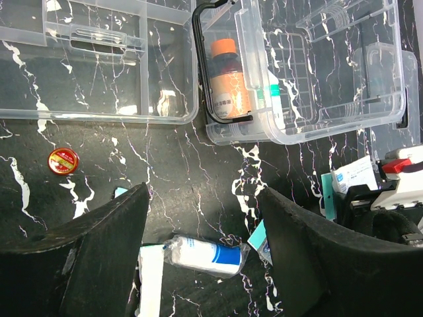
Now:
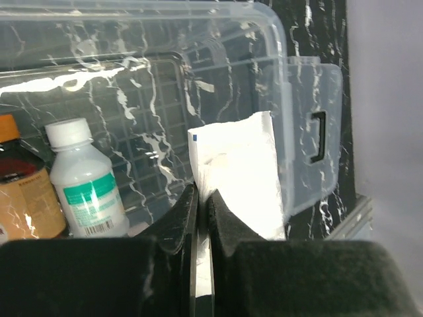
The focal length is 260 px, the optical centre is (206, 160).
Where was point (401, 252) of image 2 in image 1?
out of view
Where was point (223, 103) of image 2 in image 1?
[330, 69]
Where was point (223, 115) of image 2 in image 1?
[330, 79]
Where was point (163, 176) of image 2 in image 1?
[293, 112]
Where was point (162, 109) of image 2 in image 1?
[294, 65]
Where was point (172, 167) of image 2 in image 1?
[298, 107]
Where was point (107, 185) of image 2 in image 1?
[278, 91]
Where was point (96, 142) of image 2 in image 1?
hidden
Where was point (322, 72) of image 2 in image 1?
hidden
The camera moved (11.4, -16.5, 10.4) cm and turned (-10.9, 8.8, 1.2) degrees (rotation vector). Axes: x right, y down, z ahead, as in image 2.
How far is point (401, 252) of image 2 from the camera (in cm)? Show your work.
Match in image 1: out of view, so can't triangulate
Estimated depth ≈ 59.6 cm
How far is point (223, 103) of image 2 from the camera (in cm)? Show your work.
Match in image 1: (330, 69)
Lens distortion: small
Corrected for the turn = (330, 69) rotated by (10.9, -8.8, -1.2) degrees = (290, 14)
Parallax in y = 14 − 103 = -89 px
Pixels from centre = 14 − 160 = -146 px
Depth = (focal length × move down − pixels from centre × move ahead) / parallax = (260 × (-16.5) − (-146) × 10.4) / (-89) = (-4290 − (-1518.4)) / (-89) = -2771.6 / (-89) = 31.1 cm
